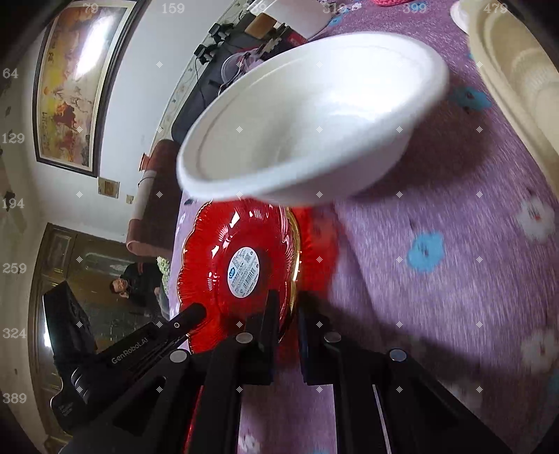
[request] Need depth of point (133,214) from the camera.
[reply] 112.5 centimeters
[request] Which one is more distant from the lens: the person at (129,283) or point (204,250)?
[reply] the person at (129,283)
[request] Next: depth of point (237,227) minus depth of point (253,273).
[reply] 2.7 centimeters
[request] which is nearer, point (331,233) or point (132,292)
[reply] point (331,233)
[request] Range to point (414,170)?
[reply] 8.0 centimeters
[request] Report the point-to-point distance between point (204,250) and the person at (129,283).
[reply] 244.2 centimeters
